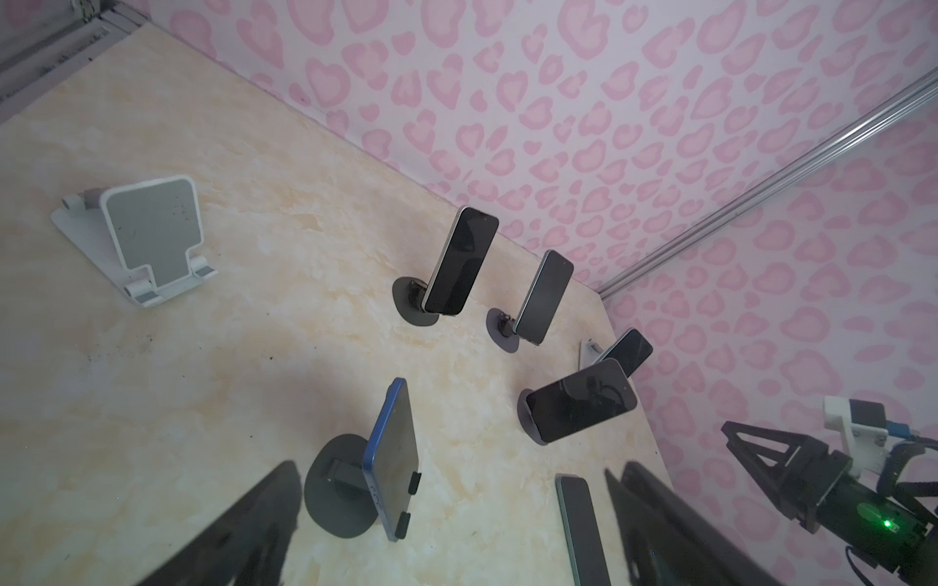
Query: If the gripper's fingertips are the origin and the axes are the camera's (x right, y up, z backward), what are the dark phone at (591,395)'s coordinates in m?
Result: 0.197, -0.089, -0.381
